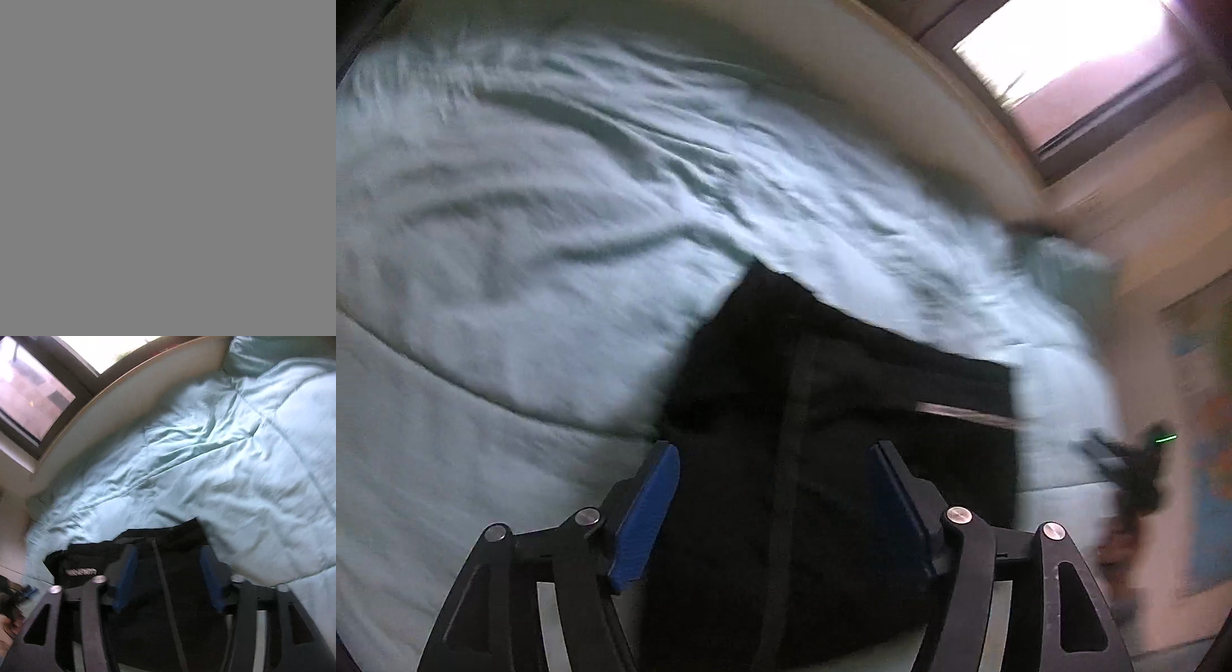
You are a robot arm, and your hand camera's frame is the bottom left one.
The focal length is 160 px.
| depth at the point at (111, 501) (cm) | 51.1 |
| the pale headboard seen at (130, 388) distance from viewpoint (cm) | 48.3 |
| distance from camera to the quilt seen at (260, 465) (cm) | 27.0 |
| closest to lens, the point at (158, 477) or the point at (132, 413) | point at (158, 477) |
